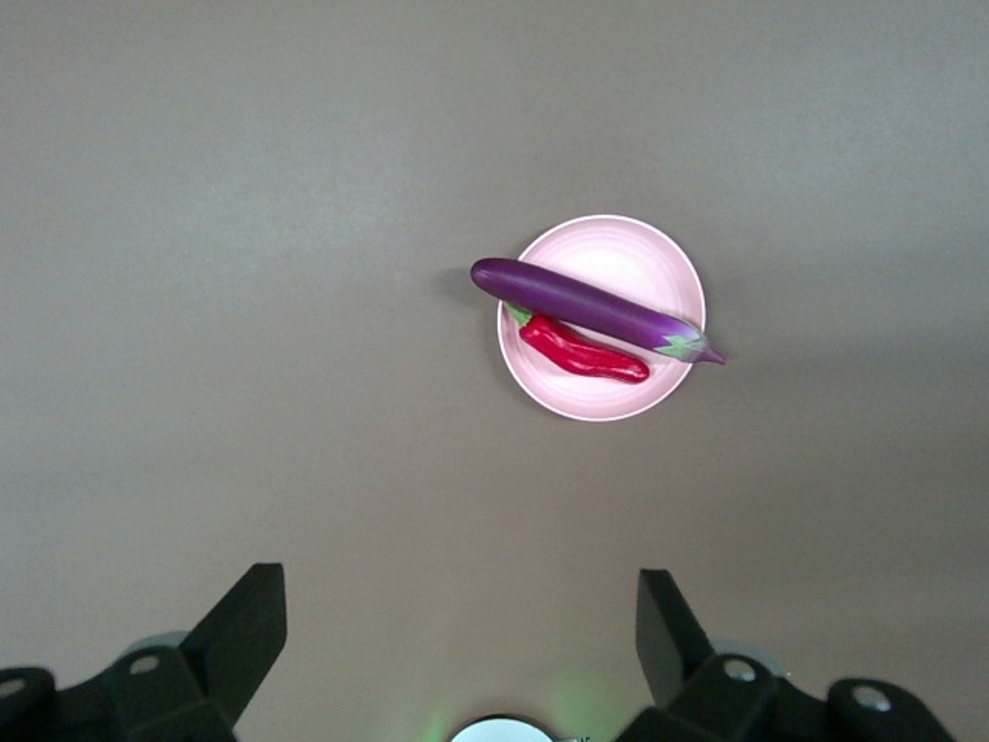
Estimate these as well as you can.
Question: Is the long glossy purple eggplant too wide to fit between the fingers when they open to 50 millimeters?
Answer: No

Question: What is the camera-frame offset (left/right, up/down, forward/back) of the round shallow pale pink plate @ (615,254) relative to the chili pepper @ (581,356)? In millimetres, please.
Answer: 36 millimeters right, 100 millimeters up, 17 millimeters forward

